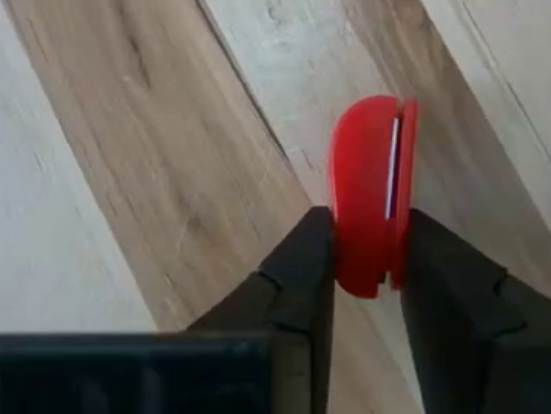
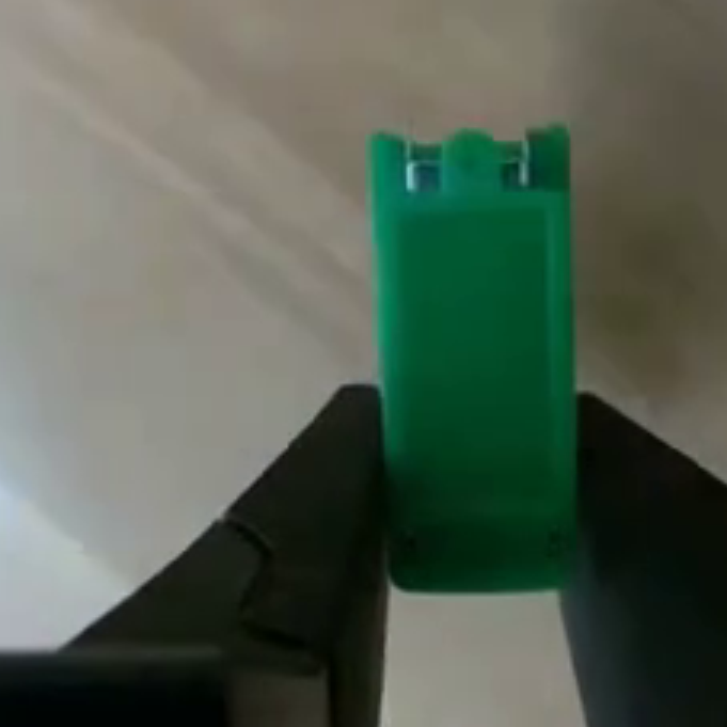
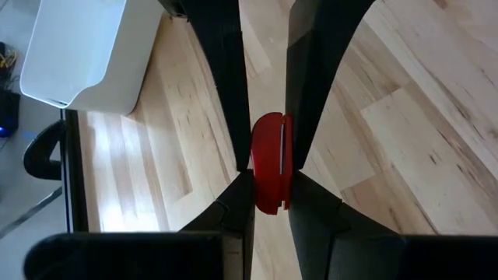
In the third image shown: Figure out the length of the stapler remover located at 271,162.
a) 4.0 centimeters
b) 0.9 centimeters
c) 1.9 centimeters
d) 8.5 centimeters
a
